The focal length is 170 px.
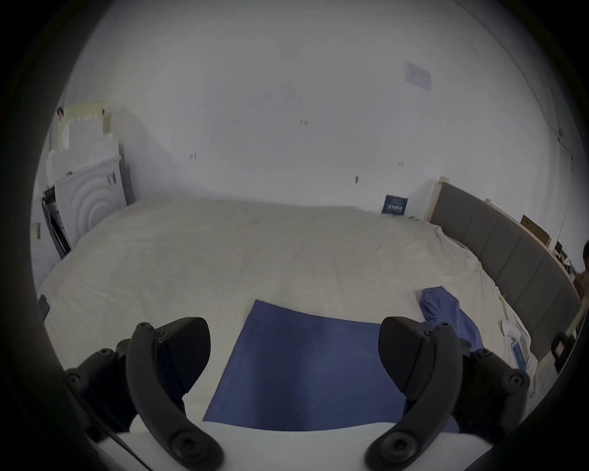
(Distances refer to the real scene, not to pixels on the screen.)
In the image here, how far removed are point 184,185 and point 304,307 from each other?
104.3cm

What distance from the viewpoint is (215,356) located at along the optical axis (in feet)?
0.814

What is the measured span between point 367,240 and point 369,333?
41.7 centimetres

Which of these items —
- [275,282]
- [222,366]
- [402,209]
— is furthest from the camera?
[402,209]

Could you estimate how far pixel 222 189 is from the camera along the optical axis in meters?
0.963

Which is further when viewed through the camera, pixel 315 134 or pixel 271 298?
pixel 315 134

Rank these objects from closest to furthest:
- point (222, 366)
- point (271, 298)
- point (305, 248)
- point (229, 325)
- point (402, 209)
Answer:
point (222, 366) → point (229, 325) → point (271, 298) → point (305, 248) → point (402, 209)

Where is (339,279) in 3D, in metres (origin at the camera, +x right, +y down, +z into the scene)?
(0.122, 0.120, 0.463)

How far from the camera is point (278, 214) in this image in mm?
803

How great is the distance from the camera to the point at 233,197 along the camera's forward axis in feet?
3.238

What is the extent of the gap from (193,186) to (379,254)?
108.4cm

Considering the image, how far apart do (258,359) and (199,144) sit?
41.79 inches

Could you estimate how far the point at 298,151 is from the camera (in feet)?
2.829

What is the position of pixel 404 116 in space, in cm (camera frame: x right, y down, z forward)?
(64.1, -70.3, 72.2)

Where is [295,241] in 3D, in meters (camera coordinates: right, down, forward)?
(0.003, 0.019, 0.608)

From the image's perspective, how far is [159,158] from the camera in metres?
0.833

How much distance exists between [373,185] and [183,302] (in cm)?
106.3

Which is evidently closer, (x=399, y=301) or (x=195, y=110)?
(x=399, y=301)

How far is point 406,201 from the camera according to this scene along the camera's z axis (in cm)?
99.2

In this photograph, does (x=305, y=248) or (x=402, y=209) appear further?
(x=402, y=209)

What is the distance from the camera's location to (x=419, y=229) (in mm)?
815

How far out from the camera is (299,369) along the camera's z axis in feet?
0.816

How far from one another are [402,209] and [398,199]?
80 mm
